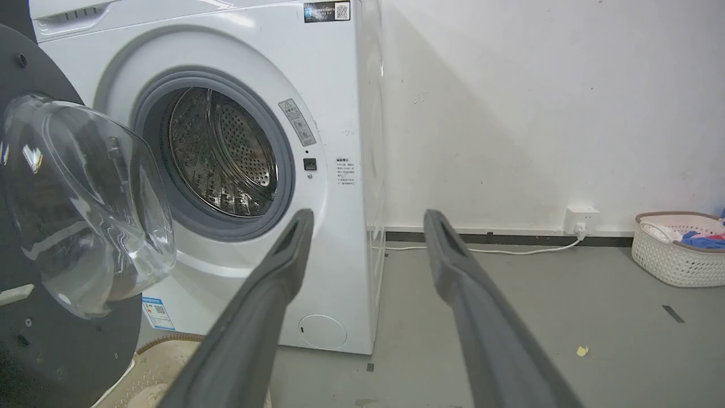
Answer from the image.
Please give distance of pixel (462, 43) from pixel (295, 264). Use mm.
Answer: 935 mm
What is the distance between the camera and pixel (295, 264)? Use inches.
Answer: 3 in
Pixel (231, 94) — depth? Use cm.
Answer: 46 cm
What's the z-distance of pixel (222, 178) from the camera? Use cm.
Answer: 78 cm
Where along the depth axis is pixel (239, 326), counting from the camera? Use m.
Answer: 0.06 m
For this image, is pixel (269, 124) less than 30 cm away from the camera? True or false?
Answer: false
